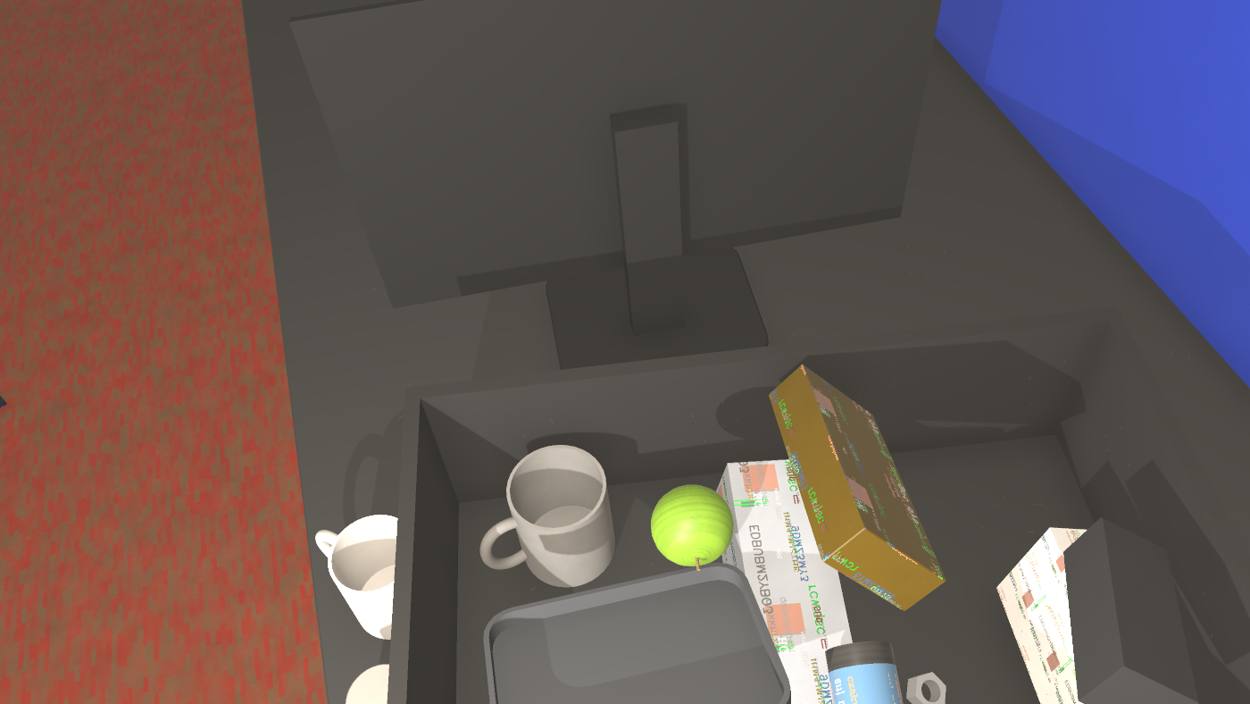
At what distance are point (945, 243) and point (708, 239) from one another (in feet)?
0.988

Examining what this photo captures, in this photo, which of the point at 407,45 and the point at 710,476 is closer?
the point at 407,45

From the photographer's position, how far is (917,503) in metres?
0.947

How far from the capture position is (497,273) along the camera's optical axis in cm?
102.0

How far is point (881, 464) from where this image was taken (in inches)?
31.79

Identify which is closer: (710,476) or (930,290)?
(710,476)

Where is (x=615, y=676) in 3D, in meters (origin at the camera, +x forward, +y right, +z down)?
(0.718, -0.007, 0.226)

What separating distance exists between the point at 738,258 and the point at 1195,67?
47.5 cm

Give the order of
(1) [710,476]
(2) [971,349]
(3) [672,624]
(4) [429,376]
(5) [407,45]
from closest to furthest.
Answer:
1. (3) [672,624]
2. (5) [407,45]
3. (2) [971,349]
4. (1) [710,476]
5. (4) [429,376]

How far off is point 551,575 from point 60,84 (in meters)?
2.585

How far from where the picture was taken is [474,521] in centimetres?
96.7

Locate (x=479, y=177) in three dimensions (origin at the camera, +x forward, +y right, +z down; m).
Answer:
(0.924, -0.130, -0.157)

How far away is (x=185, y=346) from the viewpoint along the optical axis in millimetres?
2172

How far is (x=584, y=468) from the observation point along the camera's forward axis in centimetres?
90.6

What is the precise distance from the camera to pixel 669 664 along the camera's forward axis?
0.722m

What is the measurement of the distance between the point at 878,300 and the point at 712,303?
0.179 m

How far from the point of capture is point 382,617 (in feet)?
2.844

